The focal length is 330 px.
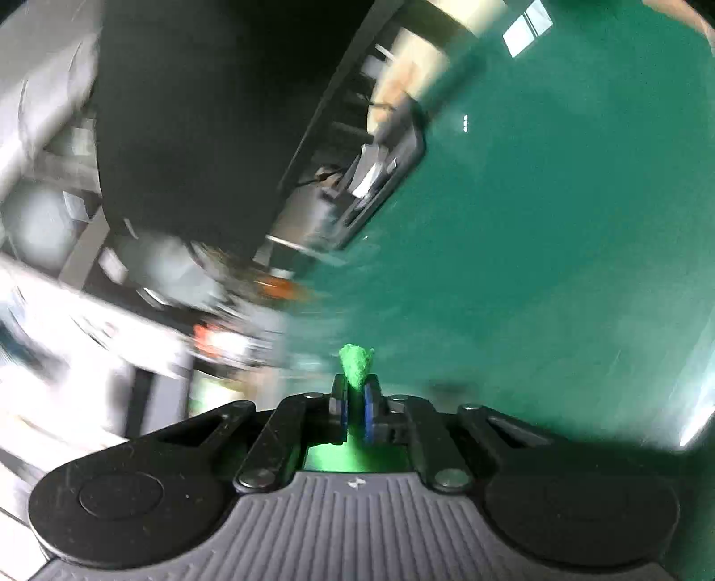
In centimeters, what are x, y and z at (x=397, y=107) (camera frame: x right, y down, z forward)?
(6.3, -27.7, 41.5)

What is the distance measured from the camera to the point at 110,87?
0.265 meters

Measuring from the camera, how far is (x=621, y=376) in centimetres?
10.6

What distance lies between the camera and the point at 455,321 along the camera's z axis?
9.05 inches

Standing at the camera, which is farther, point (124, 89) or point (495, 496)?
point (124, 89)

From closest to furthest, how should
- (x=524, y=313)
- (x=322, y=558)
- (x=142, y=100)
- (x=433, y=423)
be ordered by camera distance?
1. (x=322, y=558)
2. (x=433, y=423)
3. (x=524, y=313)
4. (x=142, y=100)

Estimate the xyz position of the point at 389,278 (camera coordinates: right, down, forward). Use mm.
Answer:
(38, -24, 348)

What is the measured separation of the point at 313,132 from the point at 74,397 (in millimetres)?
1413

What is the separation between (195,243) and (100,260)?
98.4 cm

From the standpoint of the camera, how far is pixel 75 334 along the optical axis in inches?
41.30

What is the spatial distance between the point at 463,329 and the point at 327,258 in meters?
0.416

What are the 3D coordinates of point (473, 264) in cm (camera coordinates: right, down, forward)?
(8.6, -2.7, 22.6)

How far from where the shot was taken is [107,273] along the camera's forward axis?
3.695ft

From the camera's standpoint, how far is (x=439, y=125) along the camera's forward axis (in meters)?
0.325

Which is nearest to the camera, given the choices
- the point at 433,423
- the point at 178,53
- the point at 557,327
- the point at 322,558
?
the point at 322,558

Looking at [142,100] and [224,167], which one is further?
[224,167]

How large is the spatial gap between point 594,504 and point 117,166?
22.89 inches

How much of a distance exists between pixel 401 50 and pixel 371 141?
1.647ft

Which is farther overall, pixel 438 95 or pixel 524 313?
pixel 438 95

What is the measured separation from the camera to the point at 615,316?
11.6 centimetres

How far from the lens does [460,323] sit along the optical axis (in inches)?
8.82

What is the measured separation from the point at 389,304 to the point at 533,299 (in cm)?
17.8

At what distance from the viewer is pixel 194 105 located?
12.59 inches
